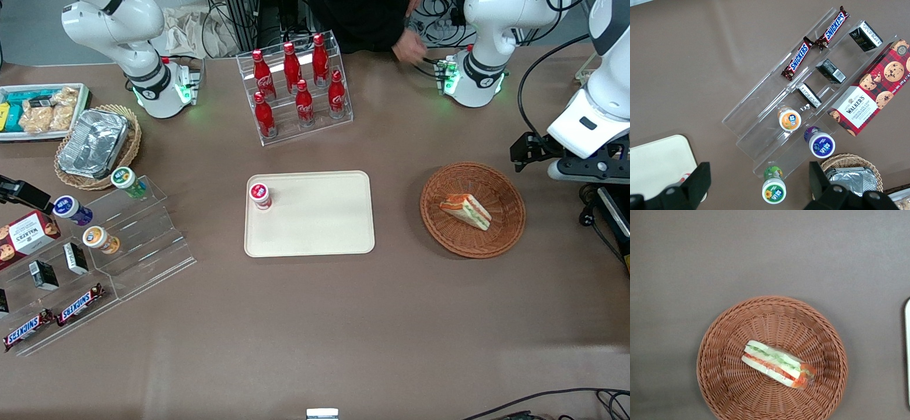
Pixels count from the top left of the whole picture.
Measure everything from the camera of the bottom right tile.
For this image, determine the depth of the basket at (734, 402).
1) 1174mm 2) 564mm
2)

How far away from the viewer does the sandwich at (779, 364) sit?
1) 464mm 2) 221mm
1)

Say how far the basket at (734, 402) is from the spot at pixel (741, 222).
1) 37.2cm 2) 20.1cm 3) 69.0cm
1)

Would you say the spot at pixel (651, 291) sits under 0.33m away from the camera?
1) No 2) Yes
1)

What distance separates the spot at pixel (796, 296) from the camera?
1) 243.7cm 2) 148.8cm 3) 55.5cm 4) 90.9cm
3)

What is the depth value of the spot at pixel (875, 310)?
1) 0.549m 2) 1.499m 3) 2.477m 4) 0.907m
1)

